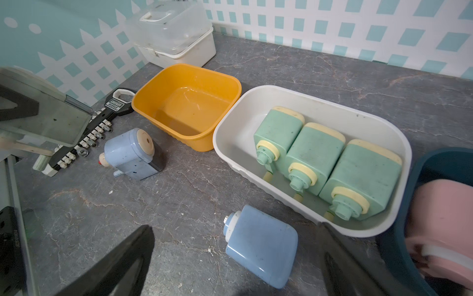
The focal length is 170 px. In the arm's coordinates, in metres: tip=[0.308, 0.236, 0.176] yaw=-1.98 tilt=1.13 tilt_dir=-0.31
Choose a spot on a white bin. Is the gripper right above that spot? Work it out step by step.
White bin: pixel (358, 124)
Where the gripper would land: (251, 255)
Gap right in the picture ~ 0.170 m
Gap up in the picture ~ 0.156 m
Picture right, in the arm's axes = (cos(yaw), sin(yaw)) = (cos(-1.98), sin(-1.98)) = (-0.398, -0.917)
Picture up, in the arm's axes = (-sin(yaw), cos(yaw)) = (0.917, -0.398)
Move = gap right * picture right + gap up * picture up = 0.170 * (-0.398, -0.917) + 0.156 * (0.917, -0.398) = (0.075, -0.218) m
Goal = tip + move = (0.308, 0.236) + (0.075, -0.218) = (0.383, 0.018) m
Distance to move = sqrt(0.075**2 + (-0.218)**2) = 0.231 m
Lined up (within 0.02 m)? 0.231 >= 0.02, so no
